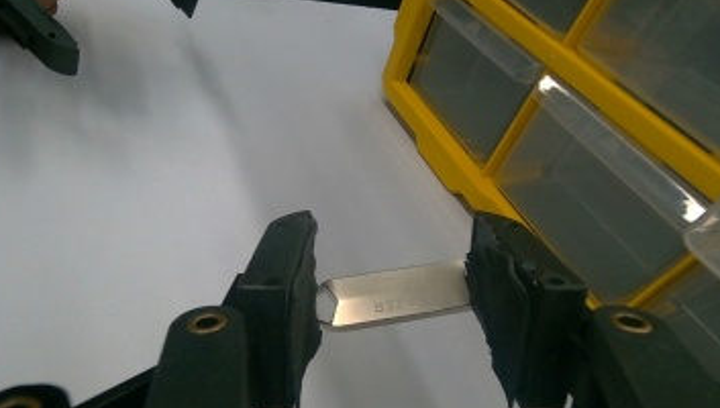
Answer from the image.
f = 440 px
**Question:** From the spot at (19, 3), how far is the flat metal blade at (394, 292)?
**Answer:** Approximately 0.234 meters

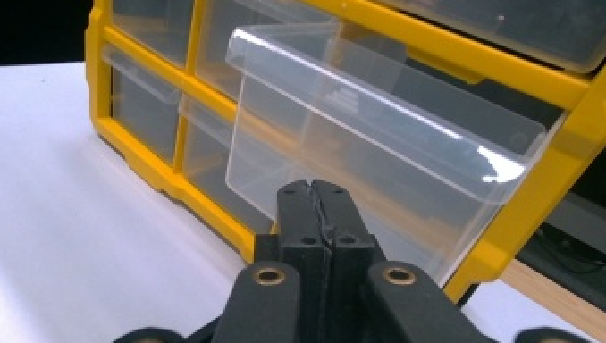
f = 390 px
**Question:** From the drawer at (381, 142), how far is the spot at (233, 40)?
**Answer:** Approximately 0.075 meters

